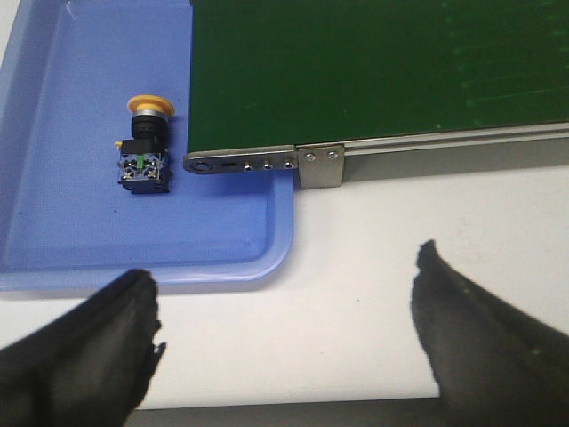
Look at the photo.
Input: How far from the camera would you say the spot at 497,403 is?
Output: Approximately 78 mm.
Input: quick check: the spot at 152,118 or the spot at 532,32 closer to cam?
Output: That's the spot at 532,32.
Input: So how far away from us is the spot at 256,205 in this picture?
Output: The camera is 356 mm from the spot at 256,205.
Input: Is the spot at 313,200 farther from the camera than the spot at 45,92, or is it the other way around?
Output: I'd go with the spot at 45,92.
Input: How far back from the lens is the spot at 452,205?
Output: The spot at 452,205 sits about 348 mm away.
